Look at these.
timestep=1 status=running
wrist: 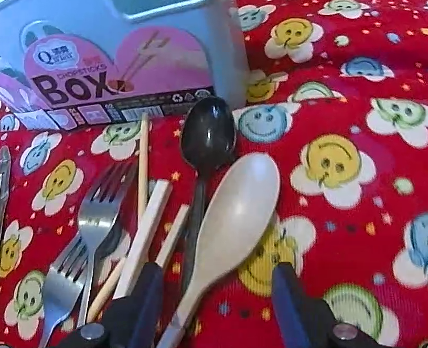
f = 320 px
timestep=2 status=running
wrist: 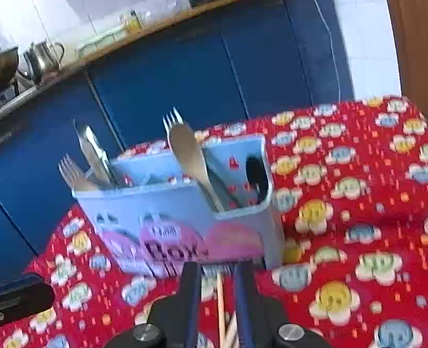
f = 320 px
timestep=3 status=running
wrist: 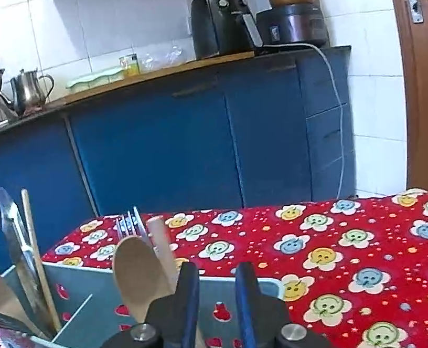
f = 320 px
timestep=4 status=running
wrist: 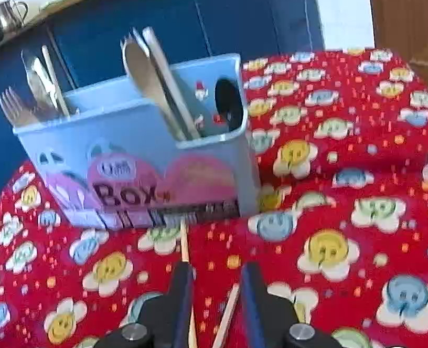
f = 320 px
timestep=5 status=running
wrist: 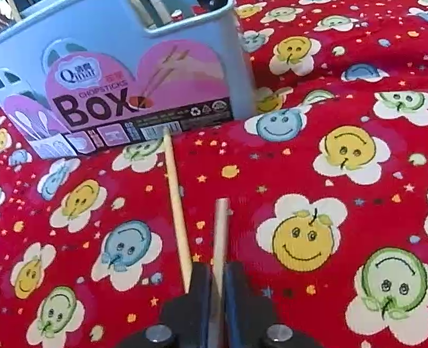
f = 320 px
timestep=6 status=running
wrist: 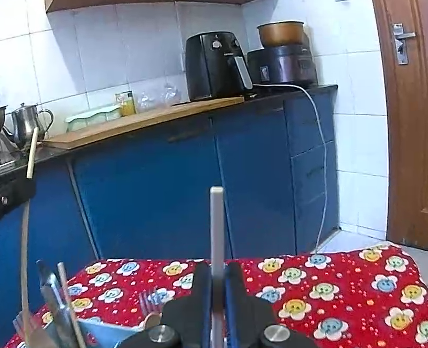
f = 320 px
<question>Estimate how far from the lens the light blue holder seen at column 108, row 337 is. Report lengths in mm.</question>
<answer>251 mm</answer>
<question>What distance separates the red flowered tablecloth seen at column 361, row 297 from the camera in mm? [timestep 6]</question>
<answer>364 mm</answer>
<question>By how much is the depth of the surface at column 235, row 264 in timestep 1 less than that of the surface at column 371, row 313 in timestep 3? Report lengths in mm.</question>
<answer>100 mm</answer>
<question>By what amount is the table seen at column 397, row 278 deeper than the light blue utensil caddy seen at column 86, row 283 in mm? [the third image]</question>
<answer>61 mm</answer>
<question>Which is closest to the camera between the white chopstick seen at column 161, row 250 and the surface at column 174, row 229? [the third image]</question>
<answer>the white chopstick seen at column 161, row 250</answer>
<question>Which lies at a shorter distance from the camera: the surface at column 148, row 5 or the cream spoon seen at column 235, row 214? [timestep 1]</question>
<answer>the cream spoon seen at column 235, row 214</answer>
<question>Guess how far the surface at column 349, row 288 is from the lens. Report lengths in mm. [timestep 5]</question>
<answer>108 mm</answer>
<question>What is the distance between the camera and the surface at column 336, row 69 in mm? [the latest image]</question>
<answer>1416 mm</answer>
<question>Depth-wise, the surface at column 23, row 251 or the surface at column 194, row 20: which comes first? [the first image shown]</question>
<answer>the surface at column 194, row 20</answer>
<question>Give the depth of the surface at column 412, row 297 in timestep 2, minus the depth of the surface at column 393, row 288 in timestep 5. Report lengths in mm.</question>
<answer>97 mm</answer>
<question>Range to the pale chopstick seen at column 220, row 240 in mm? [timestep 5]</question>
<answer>130 mm</answer>
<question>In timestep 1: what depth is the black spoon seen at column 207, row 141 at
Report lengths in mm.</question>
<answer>156 mm</answer>
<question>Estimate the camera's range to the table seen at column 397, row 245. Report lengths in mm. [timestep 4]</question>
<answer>177 mm</answer>
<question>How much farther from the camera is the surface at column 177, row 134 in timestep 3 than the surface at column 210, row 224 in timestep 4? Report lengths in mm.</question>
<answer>632 mm</answer>
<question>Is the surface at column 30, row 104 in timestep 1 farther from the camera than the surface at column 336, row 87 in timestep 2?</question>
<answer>no</answer>
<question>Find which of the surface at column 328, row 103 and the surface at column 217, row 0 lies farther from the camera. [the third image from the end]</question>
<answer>the surface at column 217, row 0</answer>
